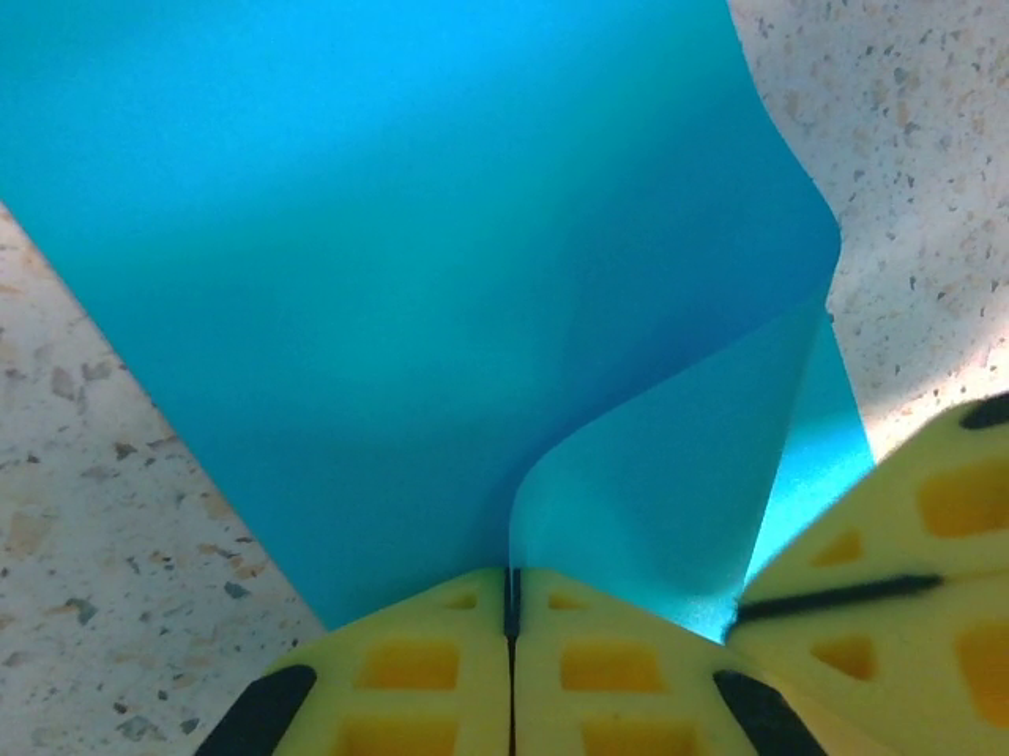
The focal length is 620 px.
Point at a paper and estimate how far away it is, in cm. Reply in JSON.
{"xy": [398, 244], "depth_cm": 8.1}
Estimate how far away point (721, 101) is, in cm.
9.5
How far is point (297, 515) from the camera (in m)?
0.081
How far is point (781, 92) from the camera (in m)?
0.099
